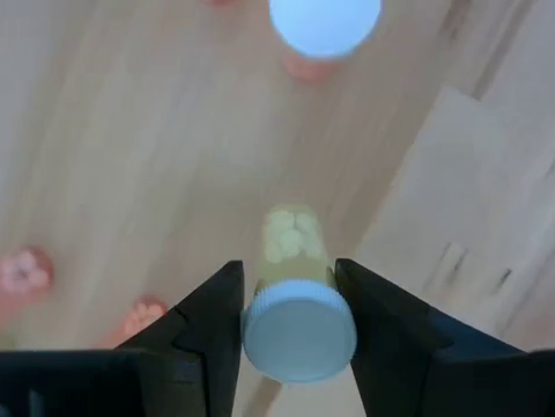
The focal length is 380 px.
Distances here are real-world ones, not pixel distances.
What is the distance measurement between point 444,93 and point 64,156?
6.30 inches

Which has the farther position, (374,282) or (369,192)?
(369,192)

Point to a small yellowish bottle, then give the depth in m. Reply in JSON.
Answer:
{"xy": [291, 290], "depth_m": 0.080}

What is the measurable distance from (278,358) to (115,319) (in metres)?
0.115

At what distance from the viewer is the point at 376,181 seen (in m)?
0.155

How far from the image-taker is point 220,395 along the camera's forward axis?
0.237ft

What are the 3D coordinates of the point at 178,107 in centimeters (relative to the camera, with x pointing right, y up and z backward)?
(-4.0, 4.1, -14.9)

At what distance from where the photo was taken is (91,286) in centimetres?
16.4

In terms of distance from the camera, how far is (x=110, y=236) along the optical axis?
0.523 feet

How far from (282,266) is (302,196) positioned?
0.216 feet

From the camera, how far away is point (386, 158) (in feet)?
0.501

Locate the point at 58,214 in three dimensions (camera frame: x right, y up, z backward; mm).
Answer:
(-96, -3, -157)

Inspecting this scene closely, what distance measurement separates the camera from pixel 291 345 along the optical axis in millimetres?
81

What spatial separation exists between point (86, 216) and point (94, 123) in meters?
0.040

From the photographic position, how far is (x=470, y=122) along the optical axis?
15.8 cm

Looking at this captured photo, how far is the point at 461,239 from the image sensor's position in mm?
168

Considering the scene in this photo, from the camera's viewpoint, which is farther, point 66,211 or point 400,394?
point 66,211
